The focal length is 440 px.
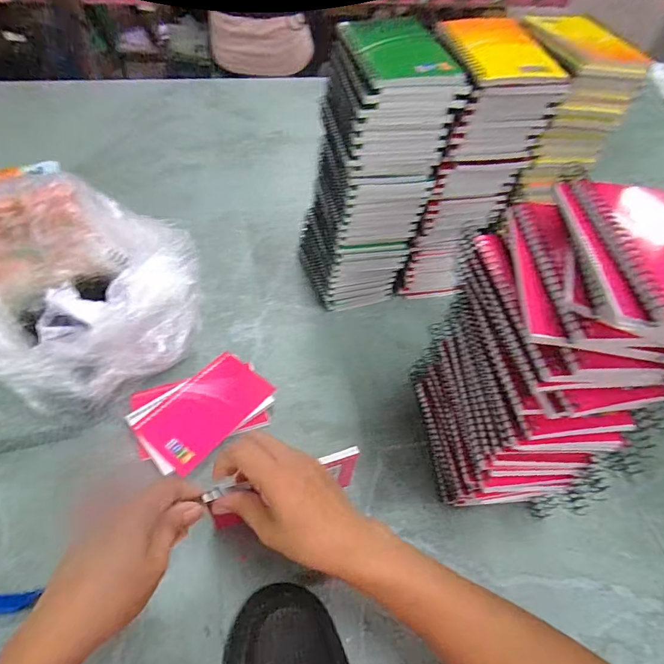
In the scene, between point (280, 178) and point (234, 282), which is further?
point (280, 178)

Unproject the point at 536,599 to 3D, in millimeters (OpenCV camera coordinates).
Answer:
(180, 236, 378)

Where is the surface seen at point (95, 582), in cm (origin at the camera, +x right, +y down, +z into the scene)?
(-13.7, 14.5, 25.0)

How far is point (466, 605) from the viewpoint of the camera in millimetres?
287

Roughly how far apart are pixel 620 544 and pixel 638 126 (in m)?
1.086

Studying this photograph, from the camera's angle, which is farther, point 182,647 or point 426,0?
point 426,0

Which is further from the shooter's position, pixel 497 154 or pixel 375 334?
pixel 375 334

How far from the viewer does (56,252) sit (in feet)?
1.771

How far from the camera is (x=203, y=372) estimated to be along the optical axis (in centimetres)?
49.5

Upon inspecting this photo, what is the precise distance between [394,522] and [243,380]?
0.712 feet

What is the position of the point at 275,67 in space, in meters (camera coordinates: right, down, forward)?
(-0.202, -0.952, 1.591)

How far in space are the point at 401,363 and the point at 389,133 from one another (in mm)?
263

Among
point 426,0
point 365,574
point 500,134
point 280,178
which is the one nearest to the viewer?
point 365,574

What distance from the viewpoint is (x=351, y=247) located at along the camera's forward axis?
1.682 feet

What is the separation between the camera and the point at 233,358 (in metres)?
0.498

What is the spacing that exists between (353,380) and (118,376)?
253mm

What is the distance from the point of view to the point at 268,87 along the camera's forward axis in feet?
3.448

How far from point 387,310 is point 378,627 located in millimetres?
366

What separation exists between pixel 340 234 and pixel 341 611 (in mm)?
369

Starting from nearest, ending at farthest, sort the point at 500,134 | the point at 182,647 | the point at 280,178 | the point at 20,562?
1. the point at 182,647
2. the point at 20,562
3. the point at 500,134
4. the point at 280,178

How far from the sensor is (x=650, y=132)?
1.048m

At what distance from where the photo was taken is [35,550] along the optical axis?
1.243 ft

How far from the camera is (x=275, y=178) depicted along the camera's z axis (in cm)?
79.6
